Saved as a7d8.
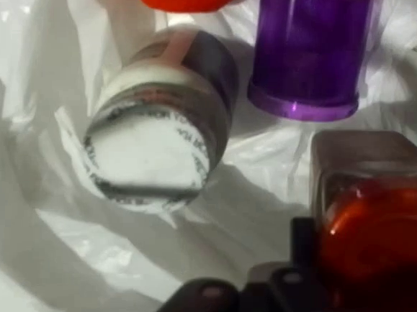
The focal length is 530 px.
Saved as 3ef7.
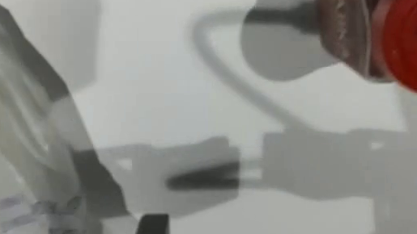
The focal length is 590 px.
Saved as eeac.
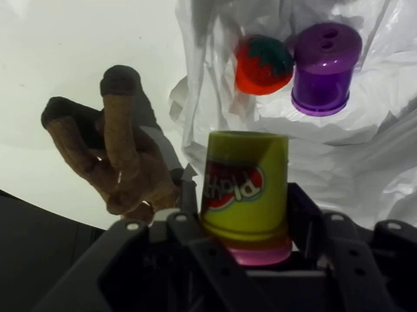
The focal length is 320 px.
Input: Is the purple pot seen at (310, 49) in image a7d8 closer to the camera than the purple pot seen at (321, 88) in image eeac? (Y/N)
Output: Y
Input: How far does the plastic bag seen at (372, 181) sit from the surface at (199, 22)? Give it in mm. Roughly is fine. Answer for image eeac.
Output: 223 mm
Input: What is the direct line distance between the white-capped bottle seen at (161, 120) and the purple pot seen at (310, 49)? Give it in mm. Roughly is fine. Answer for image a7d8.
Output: 66 mm
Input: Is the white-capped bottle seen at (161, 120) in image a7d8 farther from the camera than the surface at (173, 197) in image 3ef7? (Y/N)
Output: N
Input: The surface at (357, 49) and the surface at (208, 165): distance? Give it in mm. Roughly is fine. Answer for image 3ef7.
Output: 122 mm
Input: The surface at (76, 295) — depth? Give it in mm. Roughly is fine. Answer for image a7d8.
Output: 187 mm
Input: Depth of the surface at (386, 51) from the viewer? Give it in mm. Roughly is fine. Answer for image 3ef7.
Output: 203 mm
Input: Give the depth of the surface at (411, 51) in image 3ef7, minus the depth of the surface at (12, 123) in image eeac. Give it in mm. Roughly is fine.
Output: -126 mm
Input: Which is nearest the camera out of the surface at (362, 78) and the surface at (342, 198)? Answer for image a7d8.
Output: The surface at (342, 198)
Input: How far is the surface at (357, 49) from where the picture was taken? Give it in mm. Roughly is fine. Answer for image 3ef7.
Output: 237 mm
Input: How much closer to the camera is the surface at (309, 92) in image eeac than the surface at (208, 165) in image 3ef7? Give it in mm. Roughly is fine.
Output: 61 mm
